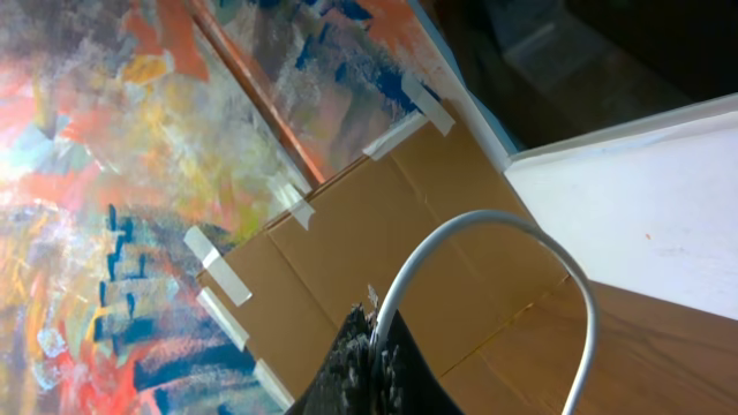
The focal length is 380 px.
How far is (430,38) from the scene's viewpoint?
40.12 inches

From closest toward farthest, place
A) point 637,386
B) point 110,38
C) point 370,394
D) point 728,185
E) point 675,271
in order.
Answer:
point 370,394, point 728,185, point 637,386, point 675,271, point 110,38

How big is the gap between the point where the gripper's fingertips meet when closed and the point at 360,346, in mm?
18

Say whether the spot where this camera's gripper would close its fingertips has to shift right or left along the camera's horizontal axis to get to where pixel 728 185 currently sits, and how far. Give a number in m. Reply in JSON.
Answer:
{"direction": "right", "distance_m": 0.491}

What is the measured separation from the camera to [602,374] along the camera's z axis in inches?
27.43

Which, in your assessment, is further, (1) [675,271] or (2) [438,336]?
(2) [438,336]

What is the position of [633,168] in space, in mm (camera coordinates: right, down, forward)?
(456, -62, 630)

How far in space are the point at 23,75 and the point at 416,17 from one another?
3.301 feet

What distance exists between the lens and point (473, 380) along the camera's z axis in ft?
2.973

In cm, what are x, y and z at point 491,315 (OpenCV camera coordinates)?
(34.6, 30.1, 102.2)

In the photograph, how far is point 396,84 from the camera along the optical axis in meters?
1.009

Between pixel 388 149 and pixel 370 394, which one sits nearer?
pixel 370 394

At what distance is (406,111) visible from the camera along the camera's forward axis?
3.316 feet

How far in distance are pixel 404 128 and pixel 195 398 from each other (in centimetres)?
88.2

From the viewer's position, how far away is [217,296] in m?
0.952

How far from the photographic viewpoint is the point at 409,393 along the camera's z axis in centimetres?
6.2

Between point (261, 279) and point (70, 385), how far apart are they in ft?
1.726

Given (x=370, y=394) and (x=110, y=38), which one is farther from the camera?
(x=110, y=38)

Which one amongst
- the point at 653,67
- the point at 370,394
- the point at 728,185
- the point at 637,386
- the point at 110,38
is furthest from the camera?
the point at 110,38

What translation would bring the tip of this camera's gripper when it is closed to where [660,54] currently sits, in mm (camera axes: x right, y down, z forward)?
(427, -253, 442)

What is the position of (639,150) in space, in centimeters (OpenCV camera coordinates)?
(44.3, -8.9, 59.9)

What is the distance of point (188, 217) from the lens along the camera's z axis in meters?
0.952

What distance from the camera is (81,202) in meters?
0.925

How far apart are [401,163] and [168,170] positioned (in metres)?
0.601

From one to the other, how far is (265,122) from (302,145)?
113 mm

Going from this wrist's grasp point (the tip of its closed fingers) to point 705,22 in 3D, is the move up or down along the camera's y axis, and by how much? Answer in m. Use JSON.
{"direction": "up", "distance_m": 0.268}

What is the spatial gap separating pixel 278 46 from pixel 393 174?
0.455 m
